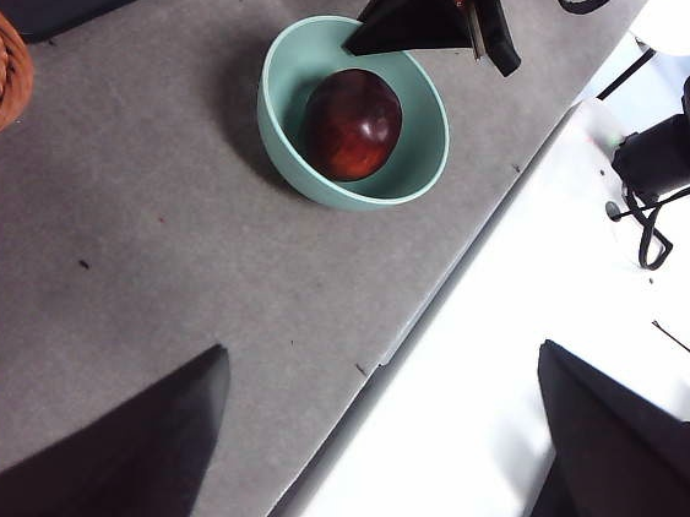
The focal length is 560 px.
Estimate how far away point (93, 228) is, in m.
0.280
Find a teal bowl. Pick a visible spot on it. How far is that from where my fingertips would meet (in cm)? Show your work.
Where the fingertips would meet: pixel (390, 357), depth ≈ 12.3 cm
Teal bowl: pixel (307, 52), depth ≈ 34.1 cm
Ahead = object depth − fingertip depth = 34.1 − 12.3 = 21.8 cm
Right of the fingertips ≈ -4.9 cm
Down from the fingertips ≈ -13.5 cm
Straight-line distance = √(ahead² + right² + down²) = √(21.8² + (-4.9)² + (-13.5)²) = 26.1 cm
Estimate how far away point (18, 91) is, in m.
0.224
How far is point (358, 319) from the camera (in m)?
0.340
